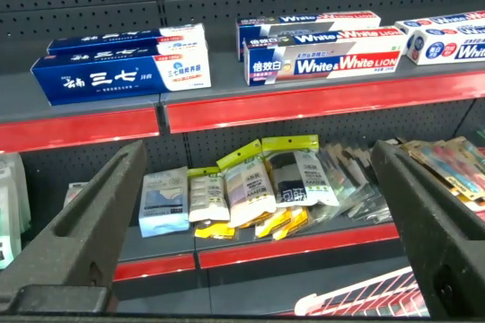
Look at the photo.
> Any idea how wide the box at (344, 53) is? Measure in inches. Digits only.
2.5
